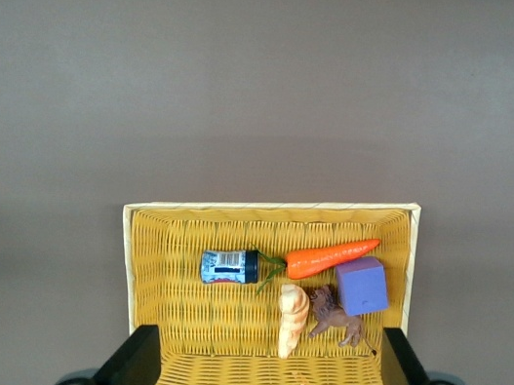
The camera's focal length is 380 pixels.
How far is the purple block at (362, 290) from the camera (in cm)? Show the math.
Physical size ~ 7.3 cm
Opposite edges: (358, 259), (366, 312)
Size in the image = sqrt((366 - 358)**2 + (312 - 259)**2) = 54 px
Distance from the camera = focal length * physical size / size in the image = 380 * 7.3 / 54 = 51.4 cm
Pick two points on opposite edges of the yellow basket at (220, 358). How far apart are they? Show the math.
Physical size ~ 38.1 cm
Opposite edges: (129, 303), (409, 304)
Size in the image = sqrt((409 - 129)**2 + (304 - 303)**2) = 280 px
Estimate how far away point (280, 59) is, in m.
0.523
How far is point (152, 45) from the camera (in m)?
0.512
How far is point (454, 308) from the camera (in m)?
0.590
